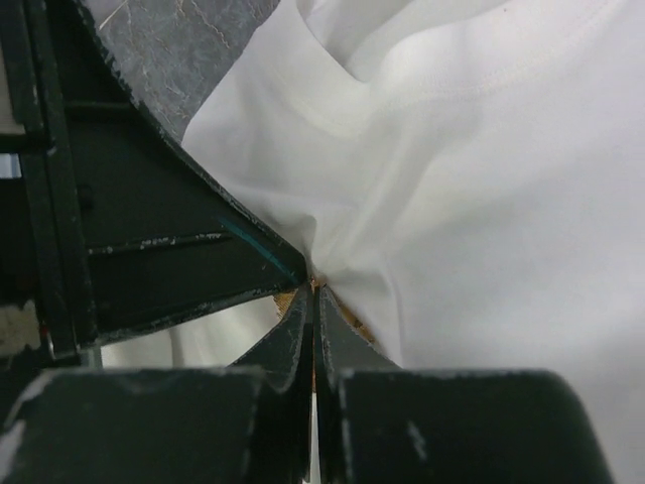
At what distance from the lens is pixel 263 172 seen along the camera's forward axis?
175 mm

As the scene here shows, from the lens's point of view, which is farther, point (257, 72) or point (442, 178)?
point (257, 72)

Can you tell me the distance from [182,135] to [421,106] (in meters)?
0.139

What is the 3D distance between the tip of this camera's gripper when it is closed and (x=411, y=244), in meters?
0.042

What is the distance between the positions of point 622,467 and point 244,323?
138 mm

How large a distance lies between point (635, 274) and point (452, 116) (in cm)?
7.9

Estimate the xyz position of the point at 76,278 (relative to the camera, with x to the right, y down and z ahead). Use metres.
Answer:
(-0.055, 0.008, 0.088)

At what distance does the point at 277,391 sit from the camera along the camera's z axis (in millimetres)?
41

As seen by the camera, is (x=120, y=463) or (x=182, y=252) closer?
(x=120, y=463)

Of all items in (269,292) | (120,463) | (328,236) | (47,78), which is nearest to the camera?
(120,463)

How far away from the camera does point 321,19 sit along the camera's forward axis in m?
0.171

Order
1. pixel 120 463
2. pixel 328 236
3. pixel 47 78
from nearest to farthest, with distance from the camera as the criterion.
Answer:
pixel 120 463
pixel 47 78
pixel 328 236

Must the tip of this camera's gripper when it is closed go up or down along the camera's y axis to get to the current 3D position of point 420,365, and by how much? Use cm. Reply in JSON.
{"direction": "down", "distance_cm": 2.3}

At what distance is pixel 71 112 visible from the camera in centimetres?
9.3

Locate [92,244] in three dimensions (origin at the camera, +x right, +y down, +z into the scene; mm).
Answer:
(-56, 0, 96)

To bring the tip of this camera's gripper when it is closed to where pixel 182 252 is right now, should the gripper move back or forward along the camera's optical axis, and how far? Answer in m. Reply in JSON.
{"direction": "back", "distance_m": 0.035}

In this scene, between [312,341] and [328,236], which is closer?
[312,341]

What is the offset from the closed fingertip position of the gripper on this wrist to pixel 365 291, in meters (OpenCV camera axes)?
(0.019, -0.002, 0.006)

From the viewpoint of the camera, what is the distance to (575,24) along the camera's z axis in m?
0.136

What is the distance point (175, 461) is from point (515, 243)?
0.130 metres

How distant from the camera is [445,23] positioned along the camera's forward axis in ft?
0.508

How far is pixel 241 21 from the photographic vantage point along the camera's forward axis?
220 mm

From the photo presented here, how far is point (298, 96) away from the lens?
0.170 m

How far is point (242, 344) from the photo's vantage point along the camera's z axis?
6.87 inches

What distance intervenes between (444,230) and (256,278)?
0.230 feet

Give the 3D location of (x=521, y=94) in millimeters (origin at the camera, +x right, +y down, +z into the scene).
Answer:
(72, -53, 140)

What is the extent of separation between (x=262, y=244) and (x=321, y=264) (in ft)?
0.111
